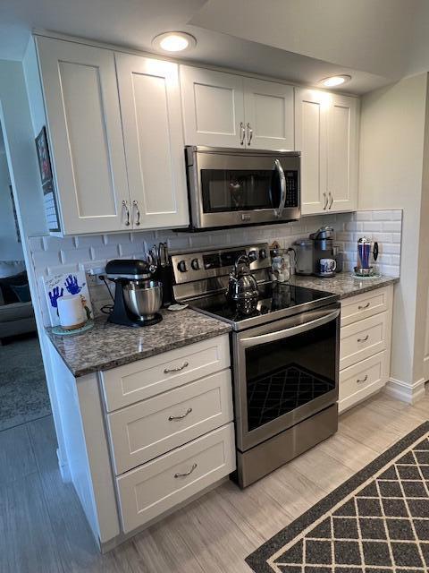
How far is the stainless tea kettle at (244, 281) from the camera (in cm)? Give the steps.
Edge pixels: (242, 254), (242, 299)
Real span ≈ 25.4 cm
Span in the image = 299 - 254 = 45 px
Focal length ≈ 350 px
Distance from the camera = focal length * real span / span in the image = 350 * 25.4 / 45 = 197.6 cm
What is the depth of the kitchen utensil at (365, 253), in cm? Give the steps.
Edge pixels: (364, 236), (364, 269)
Real span ≈ 23.2 cm
Span in the image = 269 - 236 = 33 px
Distance from the camera = focal length * real span / span in the image = 350 * 23.2 / 33 = 246.1 cm
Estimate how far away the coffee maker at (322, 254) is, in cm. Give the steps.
Edge pixels: (324, 226), (328, 275)
Real span ≈ 35.9 cm
Span in the image = sqrt((328 - 324)^2 + (275 - 226)^2) = 49 px
Distance from the camera = focal length * real span / span in the image = 350 * 35.9 / 49 = 256.4 cm
